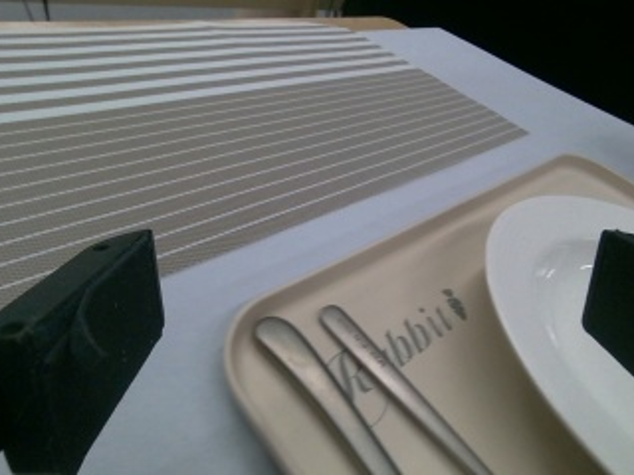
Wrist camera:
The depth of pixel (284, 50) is forty-five centimetres.
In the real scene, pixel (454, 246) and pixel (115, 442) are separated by twenty centimetres, point to point.
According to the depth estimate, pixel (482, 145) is thirty-nine centimetres from the camera.
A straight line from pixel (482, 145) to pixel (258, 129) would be twenty centimetres long.
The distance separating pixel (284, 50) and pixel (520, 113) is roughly twenty-six centimetres.
